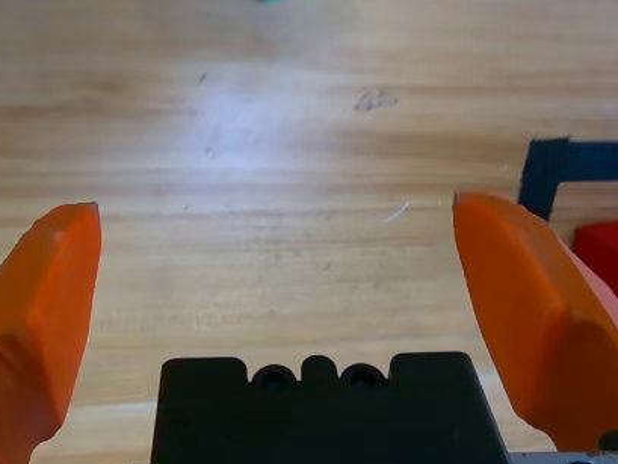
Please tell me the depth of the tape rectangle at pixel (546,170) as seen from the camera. About 282 mm.
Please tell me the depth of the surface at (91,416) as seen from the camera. About 270 mm.
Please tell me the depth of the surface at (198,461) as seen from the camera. About 69 mm.
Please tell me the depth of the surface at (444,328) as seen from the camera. About 307 mm.
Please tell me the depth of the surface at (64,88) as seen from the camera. About 205 mm.
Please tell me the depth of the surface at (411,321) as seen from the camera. About 299 mm.
